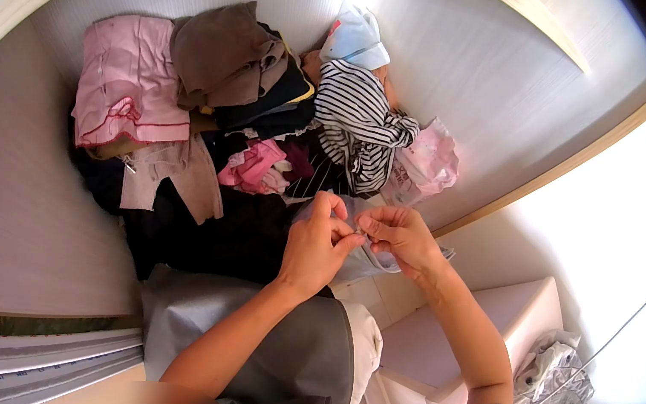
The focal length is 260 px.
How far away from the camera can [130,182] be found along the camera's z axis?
38.9 cm

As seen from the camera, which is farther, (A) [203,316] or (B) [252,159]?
(B) [252,159]

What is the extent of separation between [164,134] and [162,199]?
0.146m

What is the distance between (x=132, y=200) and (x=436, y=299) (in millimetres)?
515

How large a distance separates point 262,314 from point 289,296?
35 millimetres

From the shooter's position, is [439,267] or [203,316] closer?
[439,267]

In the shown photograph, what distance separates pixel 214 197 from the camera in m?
0.490

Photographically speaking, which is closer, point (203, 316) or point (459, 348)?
point (459, 348)

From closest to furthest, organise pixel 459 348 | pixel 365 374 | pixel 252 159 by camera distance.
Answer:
pixel 459 348, pixel 365 374, pixel 252 159

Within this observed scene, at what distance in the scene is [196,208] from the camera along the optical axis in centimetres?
49.3

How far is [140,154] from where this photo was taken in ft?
1.300

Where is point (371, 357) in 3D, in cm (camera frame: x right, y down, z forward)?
(7.6, 22.2, 33.3)

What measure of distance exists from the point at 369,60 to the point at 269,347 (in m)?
0.608

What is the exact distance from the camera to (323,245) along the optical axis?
0.887ft

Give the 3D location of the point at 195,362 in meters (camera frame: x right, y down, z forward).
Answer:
(-0.131, 0.165, 0.214)

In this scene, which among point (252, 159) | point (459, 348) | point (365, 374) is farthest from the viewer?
point (252, 159)

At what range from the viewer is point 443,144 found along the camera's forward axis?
55.7 centimetres

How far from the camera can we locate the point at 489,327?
0.821 feet

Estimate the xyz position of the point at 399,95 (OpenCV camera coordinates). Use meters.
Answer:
(0.205, -0.285, 0.638)

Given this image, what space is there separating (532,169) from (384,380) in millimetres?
499

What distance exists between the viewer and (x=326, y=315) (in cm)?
32.8

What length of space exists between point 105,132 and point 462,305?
0.562 metres

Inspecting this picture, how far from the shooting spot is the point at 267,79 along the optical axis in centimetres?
38.9
